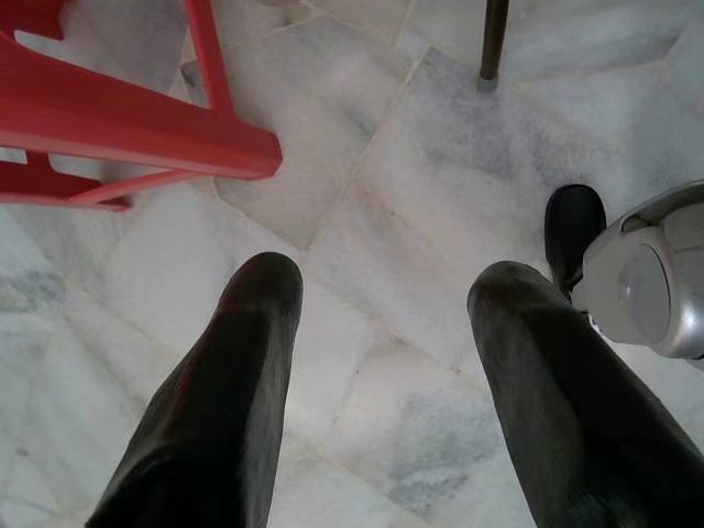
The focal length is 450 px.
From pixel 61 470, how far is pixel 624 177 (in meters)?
1.16

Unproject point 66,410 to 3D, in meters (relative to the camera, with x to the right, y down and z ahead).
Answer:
(-0.581, 0.298, 0.883)

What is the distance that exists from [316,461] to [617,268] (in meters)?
0.59

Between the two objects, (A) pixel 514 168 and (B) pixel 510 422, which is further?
(A) pixel 514 168

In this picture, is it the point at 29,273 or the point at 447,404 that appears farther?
the point at 29,273

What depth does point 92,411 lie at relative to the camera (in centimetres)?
86.2

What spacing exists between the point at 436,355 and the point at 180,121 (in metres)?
0.45

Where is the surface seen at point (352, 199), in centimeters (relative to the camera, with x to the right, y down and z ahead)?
(-0.4, -9.0, 63.0)

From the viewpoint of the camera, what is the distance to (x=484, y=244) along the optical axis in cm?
59.8

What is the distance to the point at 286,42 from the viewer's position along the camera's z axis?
61.1 cm

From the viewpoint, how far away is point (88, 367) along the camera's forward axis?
83.9 cm

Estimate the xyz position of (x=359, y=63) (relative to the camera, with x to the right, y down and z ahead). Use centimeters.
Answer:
(0.5, -26.9, 59.3)

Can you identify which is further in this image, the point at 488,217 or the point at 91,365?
the point at 91,365

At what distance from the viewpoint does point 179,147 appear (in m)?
0.46

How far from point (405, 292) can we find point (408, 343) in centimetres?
7.8

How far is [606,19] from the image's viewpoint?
0.52 meters

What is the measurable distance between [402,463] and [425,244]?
34.6 centimetres

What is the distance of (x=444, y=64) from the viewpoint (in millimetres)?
568

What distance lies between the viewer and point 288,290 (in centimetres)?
9.2

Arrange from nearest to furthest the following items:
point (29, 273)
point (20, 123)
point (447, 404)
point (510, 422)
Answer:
point (510, 422)
point (20, 123)
point (447, 404)
point (29, 273)

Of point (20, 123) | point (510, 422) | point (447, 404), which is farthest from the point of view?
point (447, 404)

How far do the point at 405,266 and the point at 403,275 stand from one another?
13 mm

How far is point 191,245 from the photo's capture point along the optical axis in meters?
0.71
